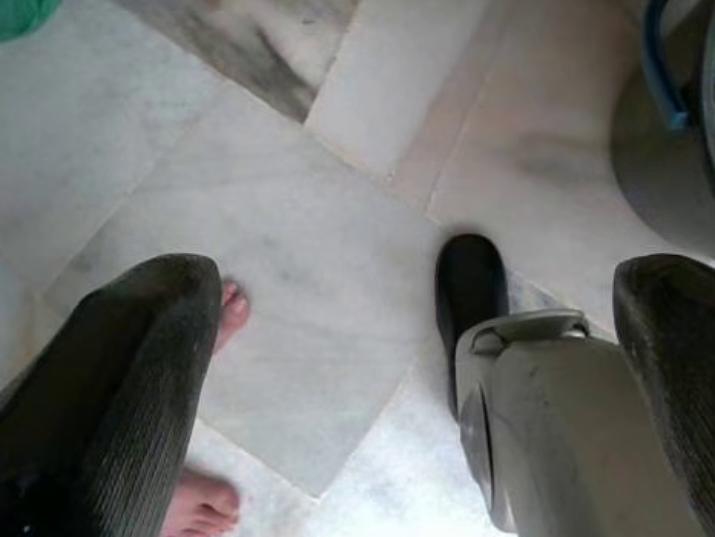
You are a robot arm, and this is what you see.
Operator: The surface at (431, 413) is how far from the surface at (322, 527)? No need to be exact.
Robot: 17 cm or so.
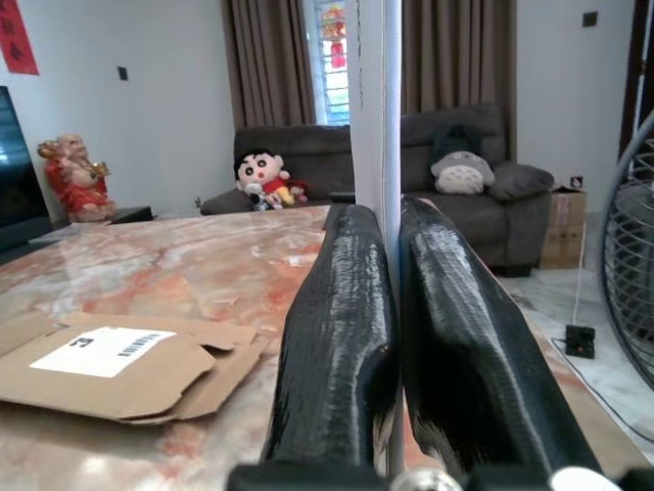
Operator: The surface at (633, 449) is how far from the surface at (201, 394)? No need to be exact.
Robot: 30 cm or so.
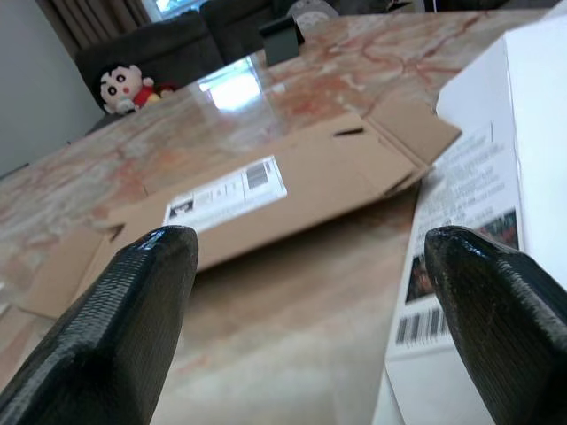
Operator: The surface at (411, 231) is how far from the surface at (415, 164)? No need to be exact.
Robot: 5 cm or so.
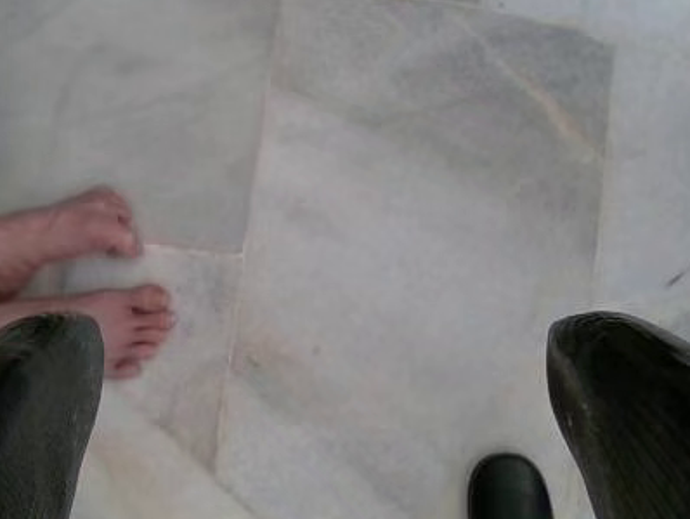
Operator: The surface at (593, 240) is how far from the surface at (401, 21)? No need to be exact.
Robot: 29 cm or so.
